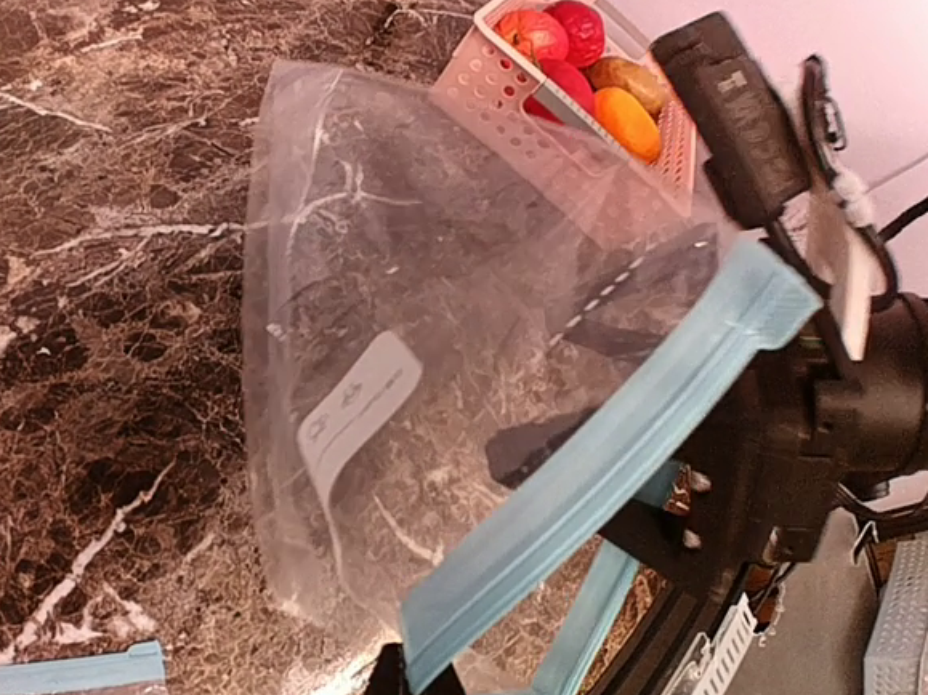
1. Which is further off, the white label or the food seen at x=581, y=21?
the food
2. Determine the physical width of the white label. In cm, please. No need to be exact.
3cm
